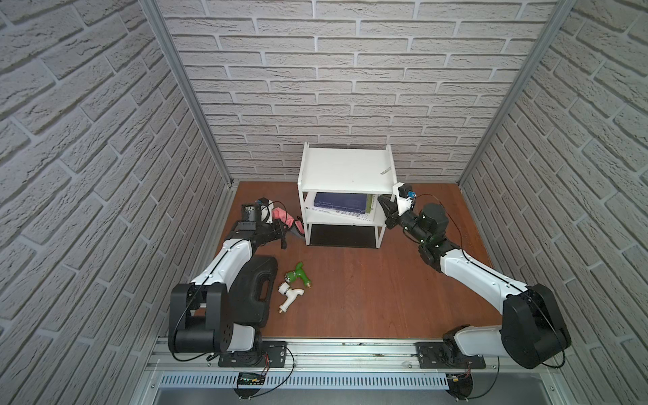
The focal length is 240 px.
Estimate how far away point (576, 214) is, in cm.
67.3
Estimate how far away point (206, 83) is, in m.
0.90
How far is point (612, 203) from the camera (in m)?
0.59
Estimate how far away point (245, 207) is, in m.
0.69
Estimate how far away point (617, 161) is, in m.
0.57
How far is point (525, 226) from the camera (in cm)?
85.1
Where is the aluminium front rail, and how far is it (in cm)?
(320, 356), 77.0 cm
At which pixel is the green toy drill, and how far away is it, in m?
(290, 276), 0.883 m
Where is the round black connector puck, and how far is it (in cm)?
(460, 386), 71.2 cm
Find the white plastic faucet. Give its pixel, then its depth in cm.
(290, 294), 86.0 cm
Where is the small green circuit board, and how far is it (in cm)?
(243, 378), 73.4 cm
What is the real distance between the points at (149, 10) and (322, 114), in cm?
59.4
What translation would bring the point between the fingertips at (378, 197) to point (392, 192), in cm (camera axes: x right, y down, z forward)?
2.2, -1.1, -10.1
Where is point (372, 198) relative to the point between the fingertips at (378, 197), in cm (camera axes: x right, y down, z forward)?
-0.3, 0.1, 10.4
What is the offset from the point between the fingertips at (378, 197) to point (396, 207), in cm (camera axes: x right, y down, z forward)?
3.3, 3.0, -9.5
